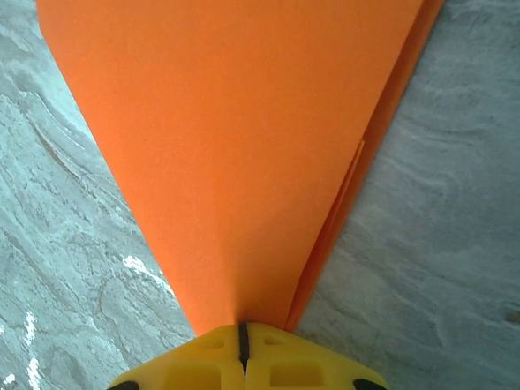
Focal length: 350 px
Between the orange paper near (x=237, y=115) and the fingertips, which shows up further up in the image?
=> the orange paper near (x=237, y=115)
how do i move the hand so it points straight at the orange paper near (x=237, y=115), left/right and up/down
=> left: 2mm and up: 60mm
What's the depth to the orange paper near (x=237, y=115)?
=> about 70mm
